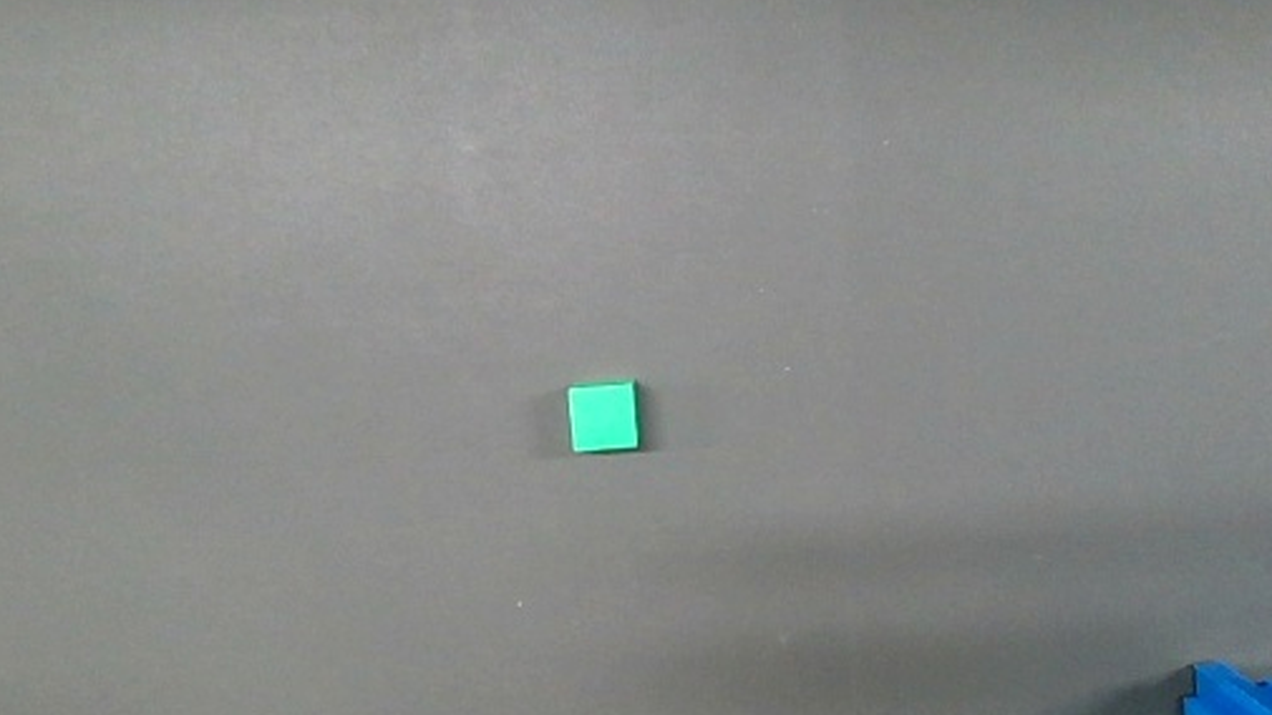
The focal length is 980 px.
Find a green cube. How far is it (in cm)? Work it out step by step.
Location: (603, 411)
Opposite edges: (600, 383), (606, 451)
Size in pixels = sqrt((606 - 600)^2 + (451 - 383)^2) = 68 px
Real size: about 3.8 cm
Depth = focal length * real size / size in pixels = 980 * 3.8 / 68 = 54.8 cm
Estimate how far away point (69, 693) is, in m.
0.604
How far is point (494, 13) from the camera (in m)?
0.536
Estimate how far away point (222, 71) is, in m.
0.544
